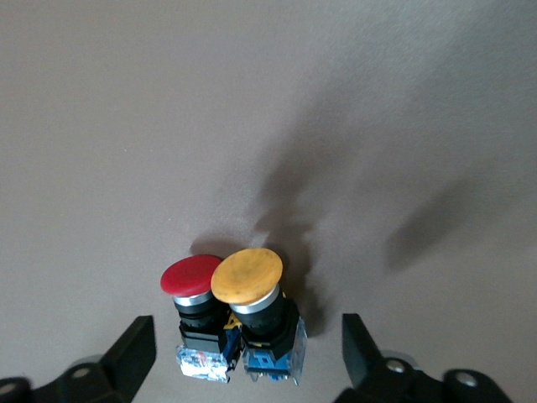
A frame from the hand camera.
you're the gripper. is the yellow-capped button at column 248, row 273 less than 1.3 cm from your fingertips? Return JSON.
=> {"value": false}
